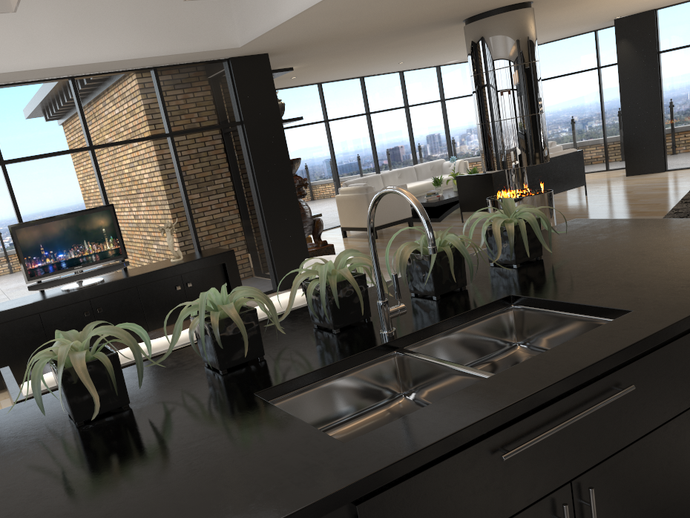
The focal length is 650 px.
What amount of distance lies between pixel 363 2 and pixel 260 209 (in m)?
2.77

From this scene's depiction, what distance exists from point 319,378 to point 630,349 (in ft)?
2.44

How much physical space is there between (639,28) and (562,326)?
1148 centimetres

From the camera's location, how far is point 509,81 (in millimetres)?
7995

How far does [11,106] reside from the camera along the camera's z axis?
21.3 ft

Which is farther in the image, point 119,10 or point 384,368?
point 119,10

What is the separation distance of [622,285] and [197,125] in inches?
247

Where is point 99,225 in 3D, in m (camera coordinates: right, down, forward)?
(-2.43, -0.32, 6.49)

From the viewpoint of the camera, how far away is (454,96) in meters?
14.5

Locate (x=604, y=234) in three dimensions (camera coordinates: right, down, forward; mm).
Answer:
(1026, -93, 2621)

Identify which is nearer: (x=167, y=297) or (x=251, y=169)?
(x=167, y=297)

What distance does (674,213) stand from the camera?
8.10 metres

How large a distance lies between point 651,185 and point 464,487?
35.0 ft

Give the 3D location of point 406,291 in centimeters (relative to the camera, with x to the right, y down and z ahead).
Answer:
(22, 12, 232)

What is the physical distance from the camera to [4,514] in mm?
1189

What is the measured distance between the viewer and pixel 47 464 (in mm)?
1384

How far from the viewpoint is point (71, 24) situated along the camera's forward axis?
615 centimetres

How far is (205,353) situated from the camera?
5.65 ft

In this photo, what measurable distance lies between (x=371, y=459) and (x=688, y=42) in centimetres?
1236

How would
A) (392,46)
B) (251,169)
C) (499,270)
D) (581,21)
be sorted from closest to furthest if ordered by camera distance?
1. (499,270)
2. (251,169)
3. (392,46)
4. (581,21)

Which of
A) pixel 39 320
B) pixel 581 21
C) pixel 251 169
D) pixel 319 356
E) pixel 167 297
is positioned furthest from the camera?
pixel 581 21

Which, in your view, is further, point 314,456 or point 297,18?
point 297,18

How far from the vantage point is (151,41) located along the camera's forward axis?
6531mm
